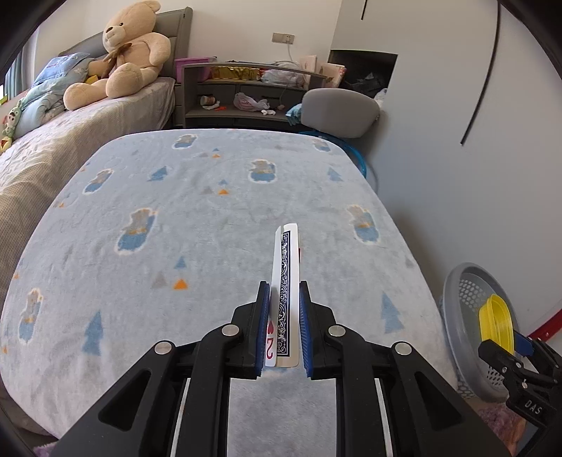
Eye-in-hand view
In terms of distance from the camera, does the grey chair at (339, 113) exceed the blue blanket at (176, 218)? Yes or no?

yes

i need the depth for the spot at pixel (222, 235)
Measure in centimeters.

27.1 centimeters

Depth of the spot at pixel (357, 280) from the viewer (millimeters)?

257 millimeters

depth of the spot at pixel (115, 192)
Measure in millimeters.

292 millimeters

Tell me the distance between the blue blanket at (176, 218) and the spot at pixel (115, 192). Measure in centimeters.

15.7 centimeters

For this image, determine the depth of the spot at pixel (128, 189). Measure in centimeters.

30.3 centimeters

